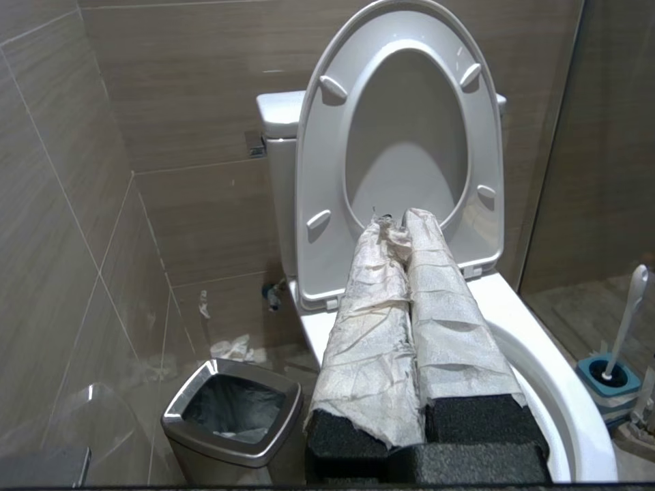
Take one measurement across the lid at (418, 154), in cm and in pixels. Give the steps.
Actual size: about 34.4 cm
Opposite edges: (297, 154), (501, 154)
Apparent size = 501 - 297 = 204 px
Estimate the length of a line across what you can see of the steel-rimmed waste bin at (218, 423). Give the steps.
Actual size: about 23.1 cm
Opposite edges: (163, 414), (289, 435)
Apparent size = sqrt((289 - 163)^2 + (435 - 414)^2) = 128 px
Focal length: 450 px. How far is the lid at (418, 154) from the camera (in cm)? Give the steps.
Distance from the camera = focal length * actual size / apparent size = 450 * 34.4 / 204 = 75.9 cm
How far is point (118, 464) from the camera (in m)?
0.597
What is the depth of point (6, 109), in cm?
46.8
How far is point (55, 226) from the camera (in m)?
0.536
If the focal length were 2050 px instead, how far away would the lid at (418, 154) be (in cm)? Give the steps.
Distance from the camera = focal length * actual size / apparent size = 2050 * 34.4 / 204 = 345.7 cm
